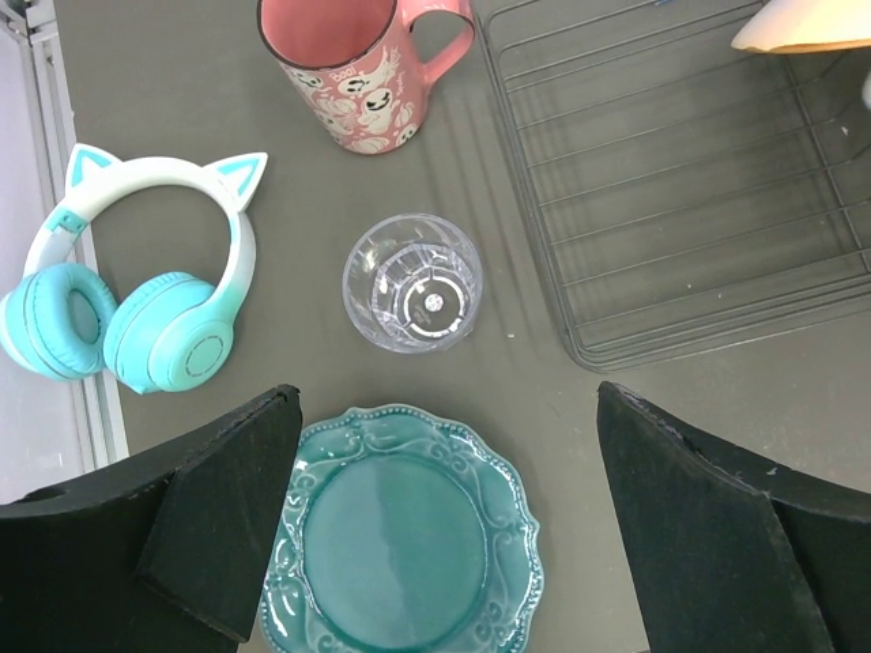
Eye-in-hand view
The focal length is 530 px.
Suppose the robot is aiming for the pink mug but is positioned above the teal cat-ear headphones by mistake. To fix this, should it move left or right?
Right.

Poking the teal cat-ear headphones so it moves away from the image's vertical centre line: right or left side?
Right.

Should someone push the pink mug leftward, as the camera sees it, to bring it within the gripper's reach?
No.

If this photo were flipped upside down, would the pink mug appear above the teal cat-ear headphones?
No.

